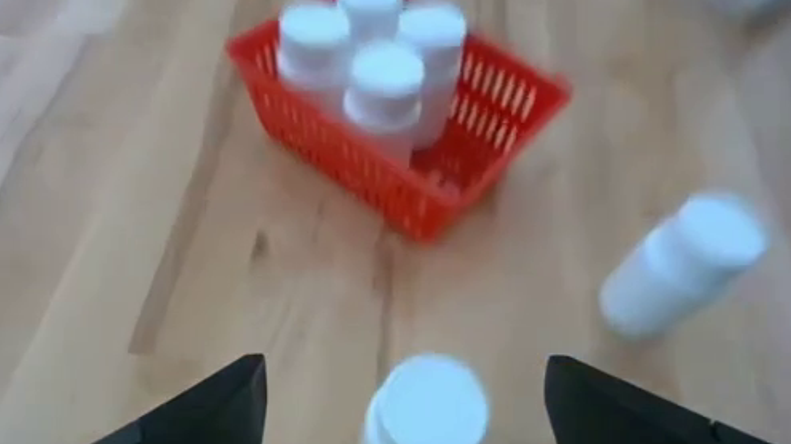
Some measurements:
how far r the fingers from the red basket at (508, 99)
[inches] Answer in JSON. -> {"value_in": 9.0}
